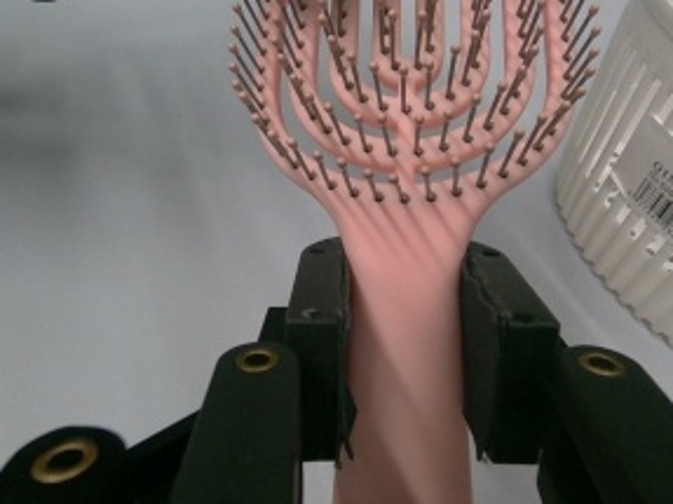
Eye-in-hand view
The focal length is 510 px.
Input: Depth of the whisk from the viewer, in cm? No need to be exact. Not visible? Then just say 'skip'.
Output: skip
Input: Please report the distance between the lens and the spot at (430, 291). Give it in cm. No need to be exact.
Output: 8
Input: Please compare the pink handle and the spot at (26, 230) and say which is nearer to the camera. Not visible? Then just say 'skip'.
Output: pink handle
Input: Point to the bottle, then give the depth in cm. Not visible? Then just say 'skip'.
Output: skip
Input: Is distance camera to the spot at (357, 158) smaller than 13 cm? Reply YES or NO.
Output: YES.
